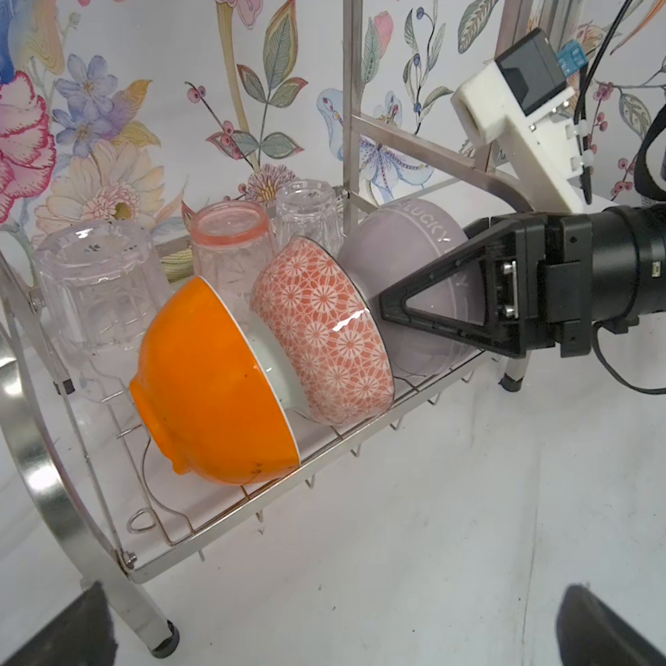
Suppose a fan blew on the orange bowl seen at (214, 415) from the side that faces the centre of the picture. Which way would it get pushed, left or right?
=> left
Looking at a transparency of this image from the side where it reads correctly, is the orange bowl seen at (214, 415) to the left or right?
=> left
